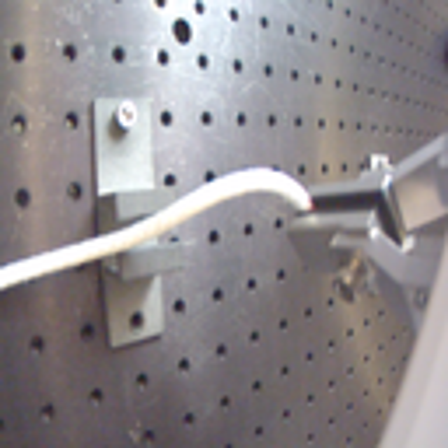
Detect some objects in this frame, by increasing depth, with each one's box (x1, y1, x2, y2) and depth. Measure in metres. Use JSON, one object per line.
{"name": "silver screw", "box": [116, 102, 136, 133], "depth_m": 0.169}
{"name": "metal bracket", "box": [94, 98, 182, 346], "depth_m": 0.172}

